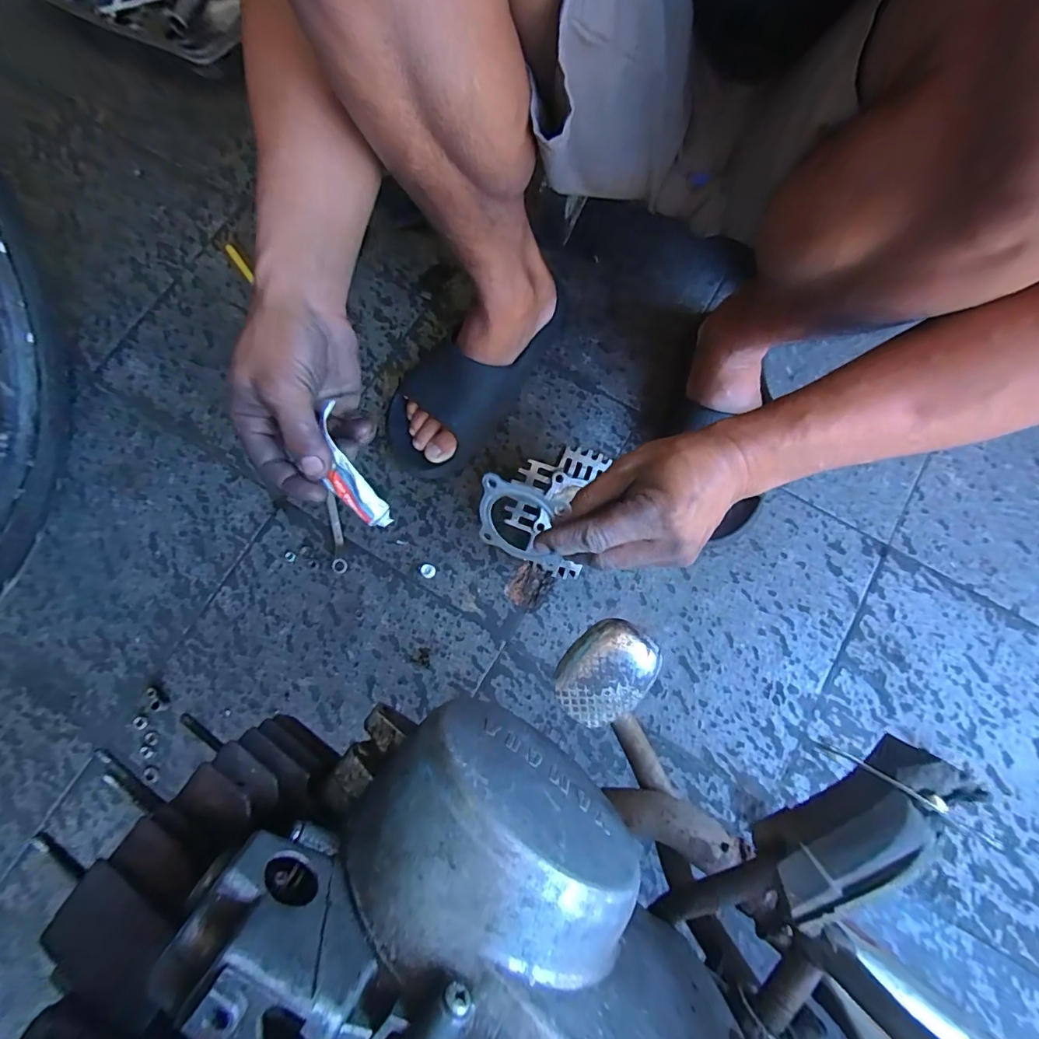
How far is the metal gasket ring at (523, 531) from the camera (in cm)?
33.8
